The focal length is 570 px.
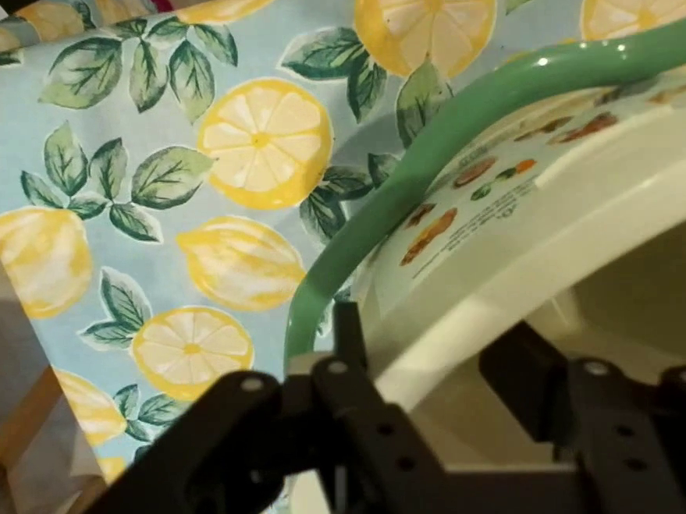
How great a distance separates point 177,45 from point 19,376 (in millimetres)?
1220

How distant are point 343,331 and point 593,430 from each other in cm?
6.7

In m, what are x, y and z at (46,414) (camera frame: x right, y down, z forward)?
(-0.533, 0.284, 1.006)

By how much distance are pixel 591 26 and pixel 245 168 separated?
0.207 m

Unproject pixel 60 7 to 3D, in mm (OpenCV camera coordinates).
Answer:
(-245, -216, 494)

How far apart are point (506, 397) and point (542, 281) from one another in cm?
3.9

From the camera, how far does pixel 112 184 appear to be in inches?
13.34

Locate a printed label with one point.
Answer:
[460,212]

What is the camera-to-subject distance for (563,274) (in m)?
0.128

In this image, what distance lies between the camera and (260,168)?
34.0 cm

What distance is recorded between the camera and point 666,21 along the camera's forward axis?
1.052 ft

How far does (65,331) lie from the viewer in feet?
1.232

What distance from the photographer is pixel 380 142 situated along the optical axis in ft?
1.108

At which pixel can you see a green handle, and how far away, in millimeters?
(429, 157), 209 millimeters

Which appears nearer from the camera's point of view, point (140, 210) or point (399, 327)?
point (399, 327)

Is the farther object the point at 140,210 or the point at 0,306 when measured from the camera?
the point at 0,306

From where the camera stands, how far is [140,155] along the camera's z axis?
33.3 cm

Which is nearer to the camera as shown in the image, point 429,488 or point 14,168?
point 429,488

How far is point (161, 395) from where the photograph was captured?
1.311ft
